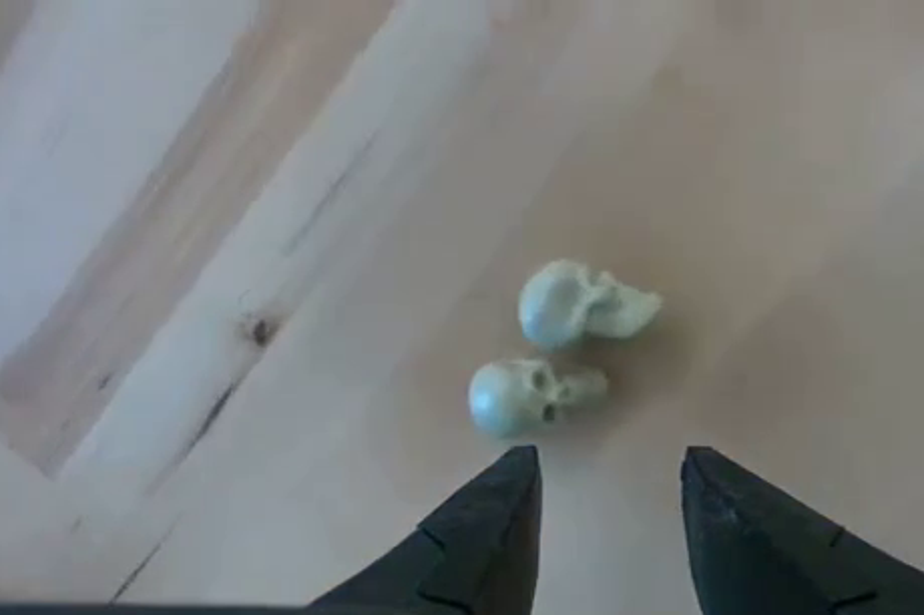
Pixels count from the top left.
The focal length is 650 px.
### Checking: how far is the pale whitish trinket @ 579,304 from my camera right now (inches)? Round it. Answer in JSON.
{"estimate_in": 5}

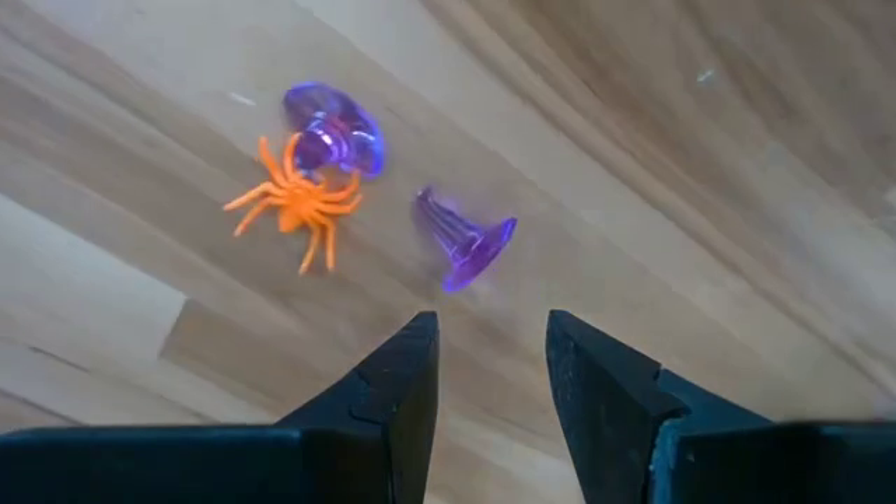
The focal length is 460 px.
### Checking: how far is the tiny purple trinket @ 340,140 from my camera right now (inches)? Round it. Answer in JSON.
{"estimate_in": 4}

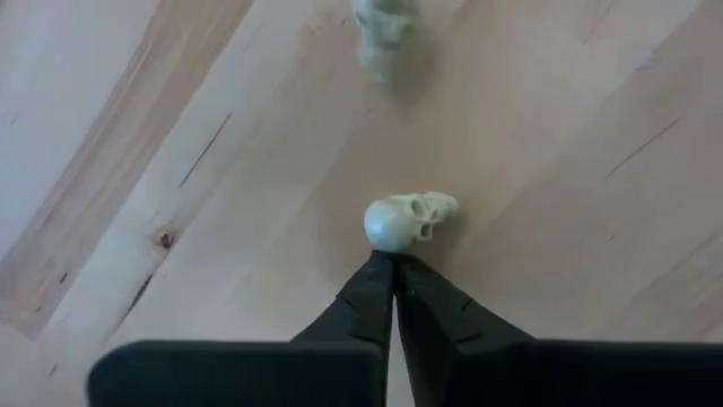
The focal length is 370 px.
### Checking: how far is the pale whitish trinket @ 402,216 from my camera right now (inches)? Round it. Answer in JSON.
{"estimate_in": 4}

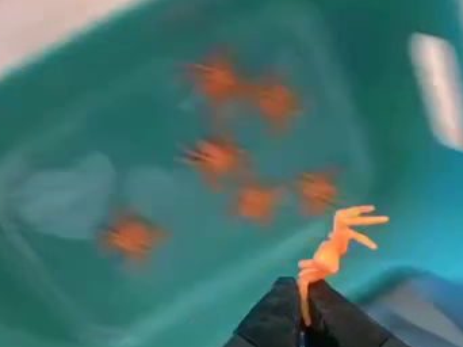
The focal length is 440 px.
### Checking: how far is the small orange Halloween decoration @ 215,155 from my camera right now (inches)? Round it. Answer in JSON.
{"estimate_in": 8}

